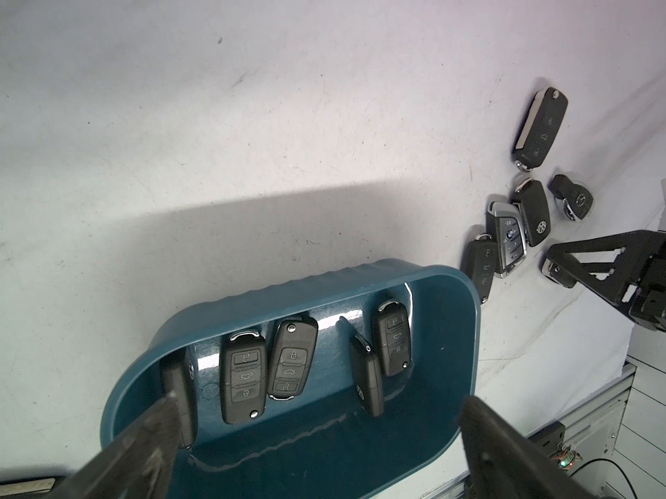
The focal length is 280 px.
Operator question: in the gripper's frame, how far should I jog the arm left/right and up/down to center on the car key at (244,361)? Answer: left 0.047 m, down 0.067 m
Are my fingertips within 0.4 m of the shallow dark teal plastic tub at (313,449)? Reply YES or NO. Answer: YES
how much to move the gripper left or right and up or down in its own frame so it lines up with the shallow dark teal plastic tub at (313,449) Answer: right 0.003 m, down 0.160 m
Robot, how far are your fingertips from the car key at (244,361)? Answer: roughly 0.114 m
